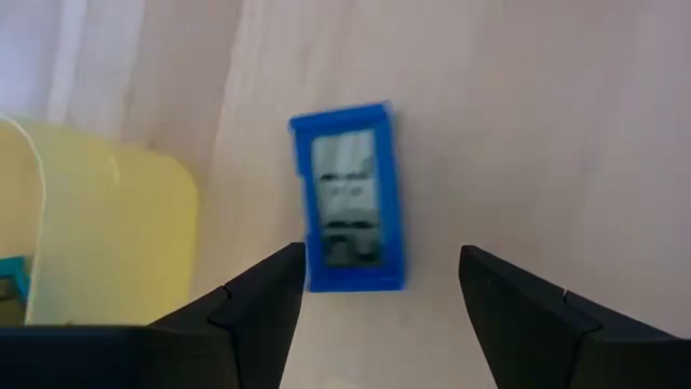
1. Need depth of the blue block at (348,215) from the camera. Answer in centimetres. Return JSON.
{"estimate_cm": 12.1}
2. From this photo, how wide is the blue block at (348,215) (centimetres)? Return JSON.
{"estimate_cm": 3.2}
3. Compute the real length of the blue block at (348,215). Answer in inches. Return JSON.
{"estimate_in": 2.4}
